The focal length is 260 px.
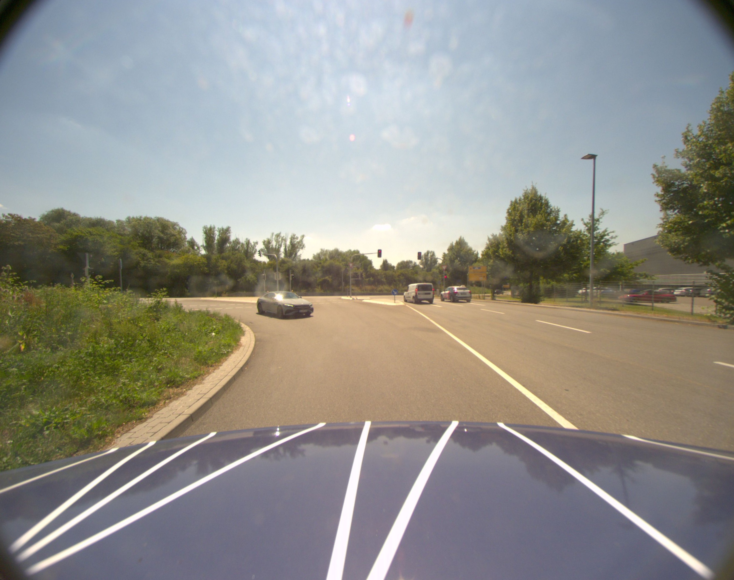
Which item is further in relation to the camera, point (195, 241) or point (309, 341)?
point (195, 241)

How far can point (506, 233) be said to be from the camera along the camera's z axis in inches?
874

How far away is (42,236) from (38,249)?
2452mm

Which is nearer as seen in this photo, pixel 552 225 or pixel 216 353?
pixel 216 353

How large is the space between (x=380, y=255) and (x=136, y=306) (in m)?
26.7

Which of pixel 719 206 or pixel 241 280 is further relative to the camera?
pixel 241 280

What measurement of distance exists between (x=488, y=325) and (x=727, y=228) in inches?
288

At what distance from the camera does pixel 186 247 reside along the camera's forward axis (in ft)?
171

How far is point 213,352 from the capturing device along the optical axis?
22.3ft

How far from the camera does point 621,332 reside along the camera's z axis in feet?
26.2

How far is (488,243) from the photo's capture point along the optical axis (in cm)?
2368

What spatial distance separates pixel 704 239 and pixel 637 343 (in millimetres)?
5305

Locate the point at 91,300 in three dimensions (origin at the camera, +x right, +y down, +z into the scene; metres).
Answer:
(-8.52, 0.24, 7.93)

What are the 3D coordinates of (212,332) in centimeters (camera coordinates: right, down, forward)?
(-550, 140, 908)

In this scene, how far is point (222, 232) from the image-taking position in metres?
55.4

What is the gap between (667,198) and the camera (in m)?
8.88

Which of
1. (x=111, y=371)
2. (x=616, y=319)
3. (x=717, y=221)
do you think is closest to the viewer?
(x=111, y=371)

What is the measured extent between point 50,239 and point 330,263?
41740 millimetres

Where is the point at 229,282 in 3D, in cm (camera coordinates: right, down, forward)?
(-2581, -198, 4776)

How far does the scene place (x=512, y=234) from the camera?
21317 mm

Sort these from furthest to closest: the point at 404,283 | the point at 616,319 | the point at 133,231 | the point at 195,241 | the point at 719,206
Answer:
the point at 404,283 → the point at 195,241 → the point at 133,231 → the point at 616,319 → the point at 719,206

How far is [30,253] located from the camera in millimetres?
31786

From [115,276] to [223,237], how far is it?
19770 mm
